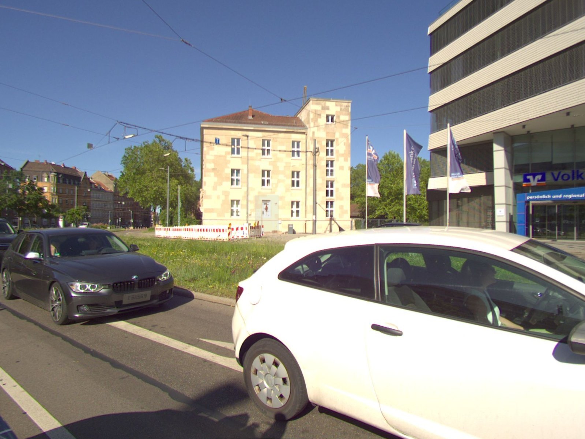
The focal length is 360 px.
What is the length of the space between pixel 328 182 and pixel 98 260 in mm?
38501

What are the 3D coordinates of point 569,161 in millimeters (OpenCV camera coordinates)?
(20480, -4174, 28793)

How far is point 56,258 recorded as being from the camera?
651 centimetres

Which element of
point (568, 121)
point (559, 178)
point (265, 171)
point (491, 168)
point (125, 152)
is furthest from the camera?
point (125, 152)

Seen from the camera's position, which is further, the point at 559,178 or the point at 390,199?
the point at 390,199

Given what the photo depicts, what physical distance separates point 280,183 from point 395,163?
32692 mm

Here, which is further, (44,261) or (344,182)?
(344,182)

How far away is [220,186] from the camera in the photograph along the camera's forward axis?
135 ft

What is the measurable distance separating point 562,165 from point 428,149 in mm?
10520

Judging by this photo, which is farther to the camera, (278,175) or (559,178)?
(278,175)

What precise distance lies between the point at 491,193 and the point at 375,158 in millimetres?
13692

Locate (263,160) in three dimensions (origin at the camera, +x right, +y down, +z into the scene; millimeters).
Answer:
(-3516, -6682, 42636)

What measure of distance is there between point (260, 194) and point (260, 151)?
16.1 feet

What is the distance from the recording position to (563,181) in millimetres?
30938

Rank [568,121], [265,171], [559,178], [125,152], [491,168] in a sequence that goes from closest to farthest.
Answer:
[568,121] < [559,178] < [491,168] < [265,171] < [125,152]

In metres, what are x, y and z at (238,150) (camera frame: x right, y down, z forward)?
(-6.91, -8.55, 46.26)

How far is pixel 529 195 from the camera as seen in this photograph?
28.1 m

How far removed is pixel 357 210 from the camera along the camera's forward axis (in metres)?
77.6

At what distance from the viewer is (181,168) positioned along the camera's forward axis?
6742cm

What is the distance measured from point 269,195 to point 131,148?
36626mm

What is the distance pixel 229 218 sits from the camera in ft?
136

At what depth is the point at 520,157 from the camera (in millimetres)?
30799

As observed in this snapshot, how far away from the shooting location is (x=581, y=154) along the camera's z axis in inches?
1121
